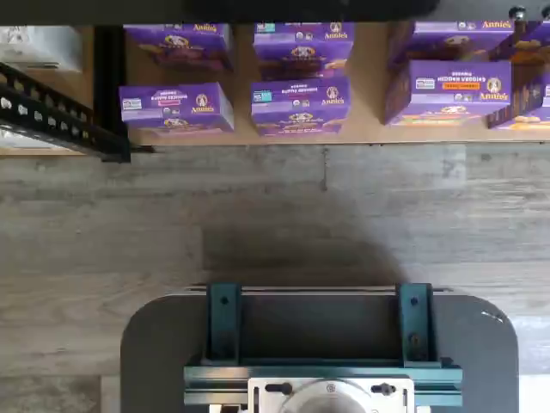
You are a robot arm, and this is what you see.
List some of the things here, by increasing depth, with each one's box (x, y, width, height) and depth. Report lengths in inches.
- purple Annie's box: [385, 60, 126, 66]; 28.0 in
- purple Annie's box: [252, 77, 99, 59]; 28.2 in
- purple Annie's box: [119, 83, 115, 50]; 28.4 in
- purple Annie's box: [254, 22, 100, 58]; 29.3 in
- purple Annie's box: [388, 21, 126, 44]; 29.5 in
- purple Annie's box: [487, 66, 63, 66]; 29.8 in
- purple Annie's box: [124, 23, 109, 48]; 30.6 in
- white package: [0, 129, 60, 20]; 32.3 in
- white package: [0, 26, 82, 46]; 32.7 in

